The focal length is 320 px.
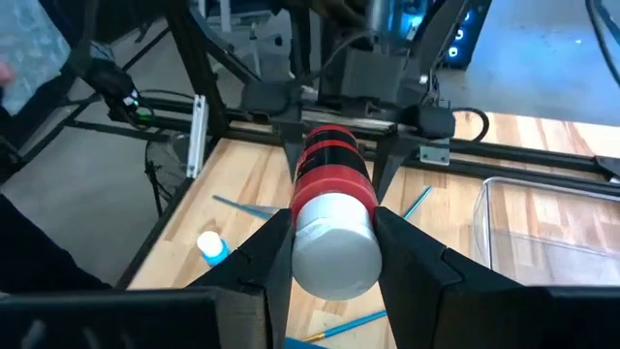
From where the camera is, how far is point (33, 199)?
5.538 ft

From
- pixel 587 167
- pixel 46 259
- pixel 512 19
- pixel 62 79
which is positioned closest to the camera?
pixel 587 167

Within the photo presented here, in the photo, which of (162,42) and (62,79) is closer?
(62,79)

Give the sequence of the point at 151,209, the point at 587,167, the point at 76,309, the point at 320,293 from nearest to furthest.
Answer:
1. the point at 76,309
2. the point at 320,293
3. the point at 587,167
4. the point at 151,209

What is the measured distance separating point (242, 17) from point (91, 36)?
4.803 ft

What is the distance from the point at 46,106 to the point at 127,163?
831 millimetres

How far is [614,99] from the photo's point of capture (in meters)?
1.916

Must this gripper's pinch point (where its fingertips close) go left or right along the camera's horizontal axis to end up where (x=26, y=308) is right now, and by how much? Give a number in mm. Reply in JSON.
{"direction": "left", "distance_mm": 41}

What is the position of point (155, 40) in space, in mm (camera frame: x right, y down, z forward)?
(-1345, -1164, 2773)

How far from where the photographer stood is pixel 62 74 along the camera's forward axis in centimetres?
220.3

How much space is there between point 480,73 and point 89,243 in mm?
2537

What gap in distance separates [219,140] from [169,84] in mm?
1946

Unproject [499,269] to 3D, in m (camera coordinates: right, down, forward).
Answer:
(0.275, 0.139, 0.449)

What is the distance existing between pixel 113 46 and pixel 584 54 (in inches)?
145.72

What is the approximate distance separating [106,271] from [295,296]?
1317 millimetres

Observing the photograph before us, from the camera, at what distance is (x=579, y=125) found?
2.018ft

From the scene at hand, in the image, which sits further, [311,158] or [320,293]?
[311,158]

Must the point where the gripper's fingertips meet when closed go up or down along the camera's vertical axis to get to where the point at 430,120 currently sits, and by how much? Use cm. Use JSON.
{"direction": "up", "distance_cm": 6.2}

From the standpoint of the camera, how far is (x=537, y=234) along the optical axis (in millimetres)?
479

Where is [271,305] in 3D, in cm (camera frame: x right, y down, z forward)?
(-0.8, 2.9, 6.8)

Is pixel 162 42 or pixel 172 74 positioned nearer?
pixel 172 74

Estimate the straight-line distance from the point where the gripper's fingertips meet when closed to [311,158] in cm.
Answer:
3.6

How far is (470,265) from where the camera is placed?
6.6 centimetres

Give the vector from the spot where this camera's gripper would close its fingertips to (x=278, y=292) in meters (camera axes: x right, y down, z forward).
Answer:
(-0.017, 0.010, -0.035)

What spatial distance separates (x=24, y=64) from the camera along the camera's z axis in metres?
1.935

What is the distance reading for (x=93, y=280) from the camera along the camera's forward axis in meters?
1.013

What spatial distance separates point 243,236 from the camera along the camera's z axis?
0.509 meters
